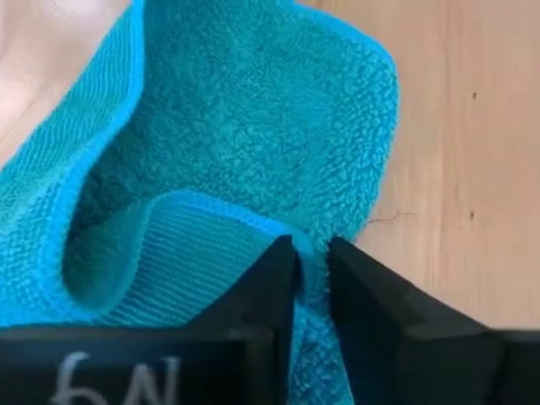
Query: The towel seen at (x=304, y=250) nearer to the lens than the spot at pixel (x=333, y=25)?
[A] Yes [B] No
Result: [A]
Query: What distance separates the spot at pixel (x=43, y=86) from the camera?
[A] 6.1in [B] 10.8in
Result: [A]
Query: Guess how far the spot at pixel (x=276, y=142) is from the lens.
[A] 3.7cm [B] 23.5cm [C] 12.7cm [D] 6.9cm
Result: [C]
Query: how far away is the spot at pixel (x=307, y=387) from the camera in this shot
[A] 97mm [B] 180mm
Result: [A]
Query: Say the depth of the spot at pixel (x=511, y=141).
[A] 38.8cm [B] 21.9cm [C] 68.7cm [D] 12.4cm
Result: [D]
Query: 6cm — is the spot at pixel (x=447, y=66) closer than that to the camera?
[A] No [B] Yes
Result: [A]
